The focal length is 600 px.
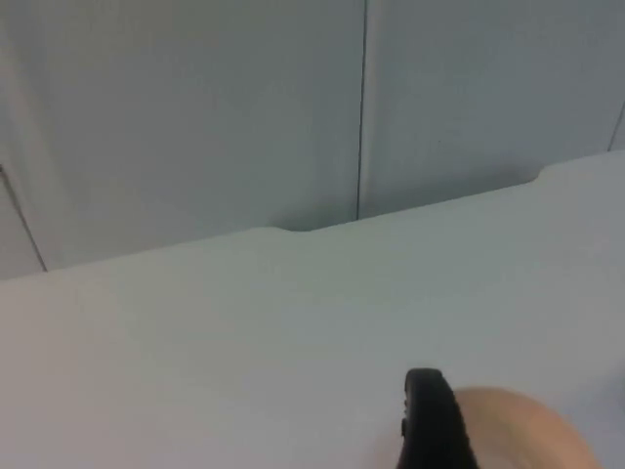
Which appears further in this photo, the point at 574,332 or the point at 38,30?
the point at 574,332

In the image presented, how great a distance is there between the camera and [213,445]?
0.54 metres

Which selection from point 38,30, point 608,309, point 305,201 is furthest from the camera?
point 305,201

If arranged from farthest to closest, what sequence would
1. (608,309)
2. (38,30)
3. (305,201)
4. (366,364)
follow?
1. (305,201)
2. (608,309)
3. (366,364)
4. (38,30)

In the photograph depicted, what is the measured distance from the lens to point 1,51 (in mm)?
523

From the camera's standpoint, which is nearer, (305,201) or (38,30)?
(38,30)

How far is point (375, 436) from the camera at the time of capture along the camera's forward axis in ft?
1.78

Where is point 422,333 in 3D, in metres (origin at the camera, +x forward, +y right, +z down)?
(0.636, 0.113, 0.094)

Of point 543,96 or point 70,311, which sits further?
point 543,96

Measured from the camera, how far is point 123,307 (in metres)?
0.67

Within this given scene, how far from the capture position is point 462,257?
0.72m

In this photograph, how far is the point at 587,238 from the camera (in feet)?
2.45

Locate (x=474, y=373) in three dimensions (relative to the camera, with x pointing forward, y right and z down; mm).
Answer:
(596, 156, 127)

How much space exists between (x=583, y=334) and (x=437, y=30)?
0.36 meters

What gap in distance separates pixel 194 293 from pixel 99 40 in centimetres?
28.2

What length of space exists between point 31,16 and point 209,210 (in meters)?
0.28

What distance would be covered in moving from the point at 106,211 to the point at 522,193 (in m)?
0.54

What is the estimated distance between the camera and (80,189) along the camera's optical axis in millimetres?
645

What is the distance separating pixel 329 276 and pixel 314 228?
0.382 ft

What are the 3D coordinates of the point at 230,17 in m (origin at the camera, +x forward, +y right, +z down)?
(0.570, -0.081, -0.216)

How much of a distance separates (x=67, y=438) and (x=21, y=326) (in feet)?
0.53

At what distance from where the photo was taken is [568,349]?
61.8cm

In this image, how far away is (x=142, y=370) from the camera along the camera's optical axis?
60.2 centimetres
